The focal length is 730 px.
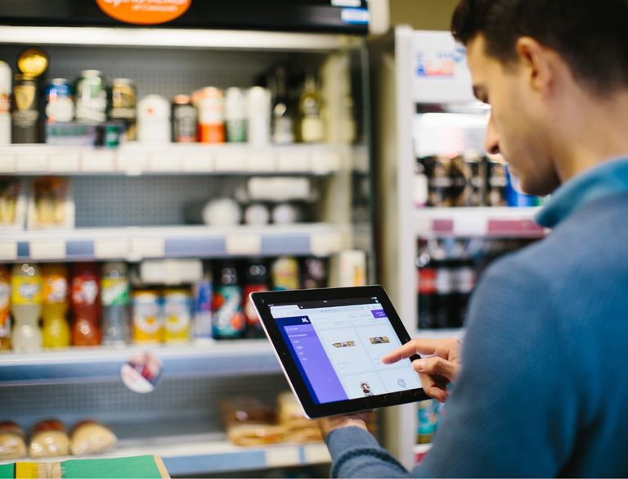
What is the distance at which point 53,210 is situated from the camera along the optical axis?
8.48 ft

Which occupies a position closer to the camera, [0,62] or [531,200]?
[0,62]

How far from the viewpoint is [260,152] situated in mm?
2574

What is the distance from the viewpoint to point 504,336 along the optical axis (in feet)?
2.35

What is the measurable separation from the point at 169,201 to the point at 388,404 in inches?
77.1

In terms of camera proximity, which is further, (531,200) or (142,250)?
(531,200)

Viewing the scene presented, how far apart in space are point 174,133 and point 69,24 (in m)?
0.53

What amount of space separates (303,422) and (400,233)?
0.77 meters

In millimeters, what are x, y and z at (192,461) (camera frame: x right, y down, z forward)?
(-413, 754, 2471)

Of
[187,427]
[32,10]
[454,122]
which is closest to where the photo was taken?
[32,10]

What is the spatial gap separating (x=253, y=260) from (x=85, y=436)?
0.86 metres

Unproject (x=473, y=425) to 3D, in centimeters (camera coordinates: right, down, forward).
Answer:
(16, 19, 74)

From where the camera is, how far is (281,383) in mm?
3111

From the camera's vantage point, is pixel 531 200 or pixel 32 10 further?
pixel 531 200

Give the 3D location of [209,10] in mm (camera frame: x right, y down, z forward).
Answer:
(-345, -758, 2404)

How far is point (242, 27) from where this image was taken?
2418 mm

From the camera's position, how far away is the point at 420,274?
3.04m

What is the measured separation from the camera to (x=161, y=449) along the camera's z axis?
2494 millimetres

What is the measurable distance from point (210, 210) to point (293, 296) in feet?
5.14

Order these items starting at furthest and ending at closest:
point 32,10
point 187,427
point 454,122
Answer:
point 454,122 → point 187,427 → point 32,10

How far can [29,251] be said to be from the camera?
7.77 feet

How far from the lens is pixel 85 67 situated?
9.32 ft

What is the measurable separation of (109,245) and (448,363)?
59.8 inches
